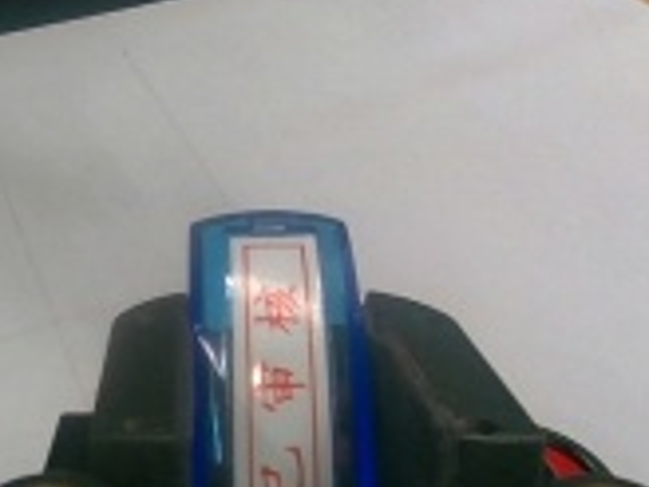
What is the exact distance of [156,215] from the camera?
38.8 centimetres

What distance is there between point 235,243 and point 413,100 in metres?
0.380

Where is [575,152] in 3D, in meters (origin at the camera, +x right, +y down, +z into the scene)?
(0.117, -0.042, 0.436)

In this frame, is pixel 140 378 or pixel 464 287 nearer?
pixel 140 378

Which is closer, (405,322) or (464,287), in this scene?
(405,322)

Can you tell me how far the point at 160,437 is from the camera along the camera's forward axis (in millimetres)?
72

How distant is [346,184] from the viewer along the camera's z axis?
1.345ft

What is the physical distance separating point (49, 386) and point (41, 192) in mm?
122

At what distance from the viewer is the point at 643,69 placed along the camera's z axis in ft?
1.626

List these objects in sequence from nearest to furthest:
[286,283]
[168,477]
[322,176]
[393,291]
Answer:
[168,477]
[286,283]
[393,291]
[322,176]

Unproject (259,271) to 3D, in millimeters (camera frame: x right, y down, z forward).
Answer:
(-7, 3, 95)

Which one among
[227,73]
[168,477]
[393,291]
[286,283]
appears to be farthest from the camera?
[227,73]

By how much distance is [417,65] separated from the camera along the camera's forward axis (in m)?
0.492

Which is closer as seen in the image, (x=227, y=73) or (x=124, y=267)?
(x=124, y=267)

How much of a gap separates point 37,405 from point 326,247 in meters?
0.238

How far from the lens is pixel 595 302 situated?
1.176ft

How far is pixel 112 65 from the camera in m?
0.485

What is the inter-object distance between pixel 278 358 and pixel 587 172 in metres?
0.359

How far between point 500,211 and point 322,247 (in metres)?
0.312

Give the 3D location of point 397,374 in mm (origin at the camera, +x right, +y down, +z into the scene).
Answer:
(7, 13, 86)

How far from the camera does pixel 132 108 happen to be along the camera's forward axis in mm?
452

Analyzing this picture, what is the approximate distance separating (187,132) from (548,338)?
0.203m

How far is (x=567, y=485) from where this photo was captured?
0.248 ft
